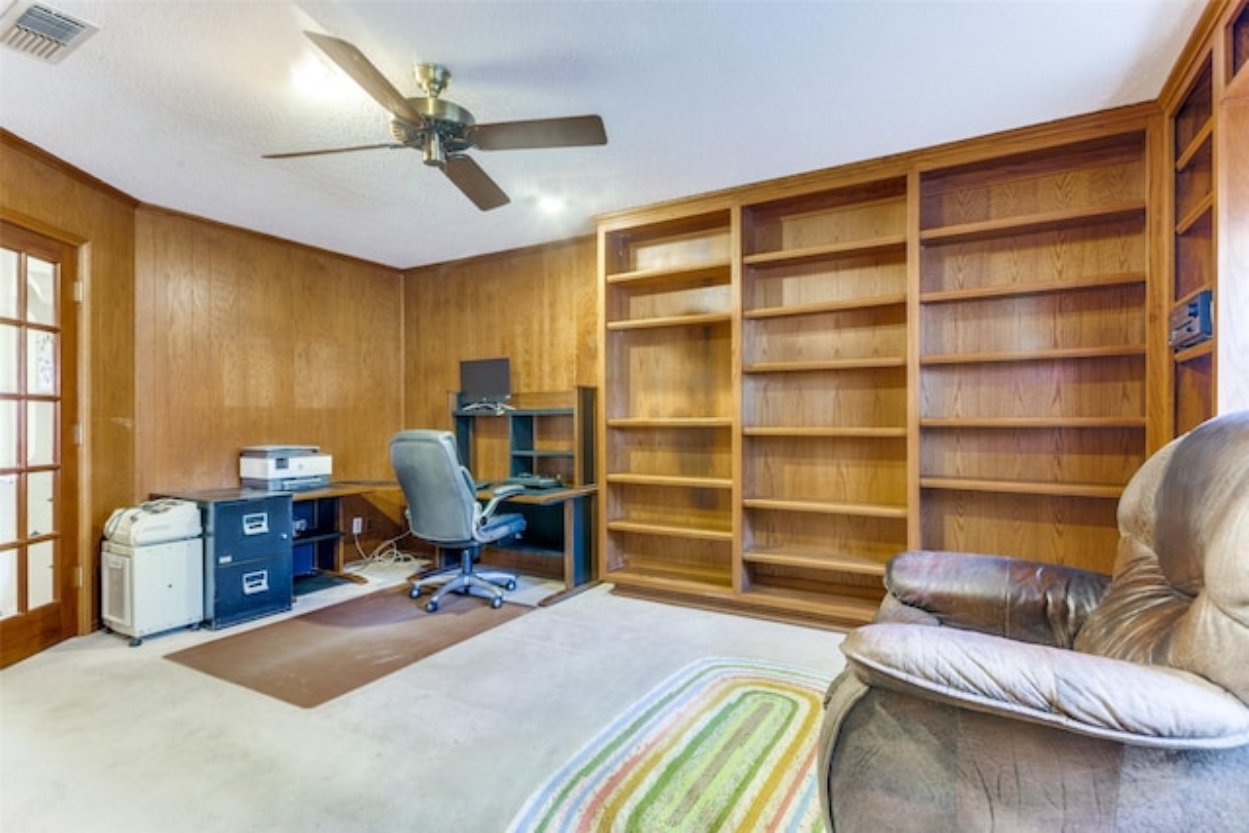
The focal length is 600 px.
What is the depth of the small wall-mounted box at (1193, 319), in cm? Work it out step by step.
Edge pixels: (1212, 289), (1174, 350)
Actual span: about 25.0 cm
Span in the image = sqrt((1212 - 1174)^2 + (350 - 289)^2) = 72 px
Distance from the camera = focal length * actual span / span in the image = 600 * 25.0 / 72 = 208.3 cm
